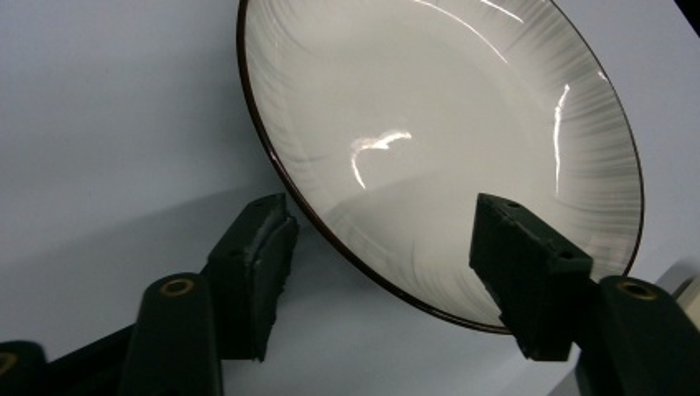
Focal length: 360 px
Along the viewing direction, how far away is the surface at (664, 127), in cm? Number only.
26.8
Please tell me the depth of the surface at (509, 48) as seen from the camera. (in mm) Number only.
199
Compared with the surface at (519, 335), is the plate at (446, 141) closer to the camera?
No
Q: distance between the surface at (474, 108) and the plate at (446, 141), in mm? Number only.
32
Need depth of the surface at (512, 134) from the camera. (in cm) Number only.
19.4
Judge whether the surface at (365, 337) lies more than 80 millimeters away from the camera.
Yes
